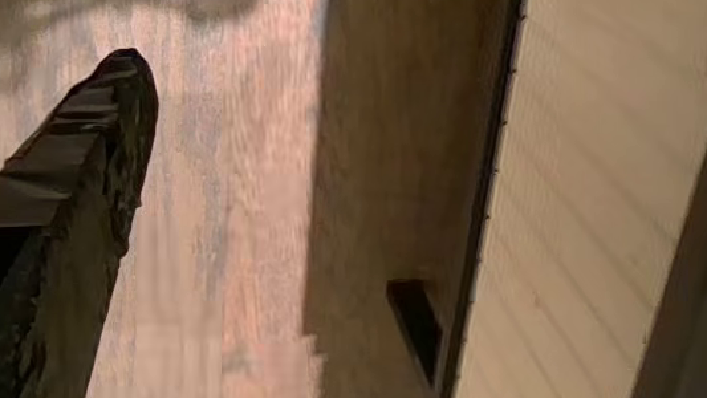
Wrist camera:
the point at (557,61) distance from lens (centimeters)	27.8
shallower of the point at (330,348) and the point at (557,171)	point at (557,171)
the point at (690,389) distance from lens (centimeters)	19.3
camera range to the point at (398,397) (centimeters)	54.9
depth at the point at (387,243) (centimeters)	48.9
Euclidean the point at (690,389)–the point at (398,397) (centimeters)	36.9
d(the point at (557,171), the point at (411,55)) (centimeters)	16.9
